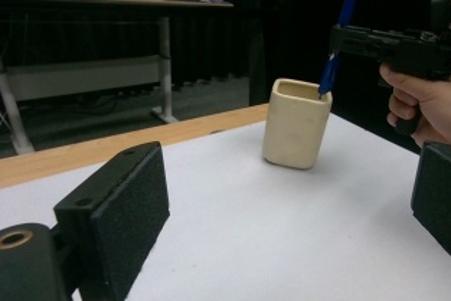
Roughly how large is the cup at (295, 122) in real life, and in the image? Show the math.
Actual span: about 12.5 cm
Endpoints: (286, 166), (304, 83)
Span in the image = sqrt((304 - 286)^2 + (166 - 83)^2) = 85 px
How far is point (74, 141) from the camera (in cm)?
164.6
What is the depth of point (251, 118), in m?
0.629
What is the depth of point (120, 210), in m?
0.073
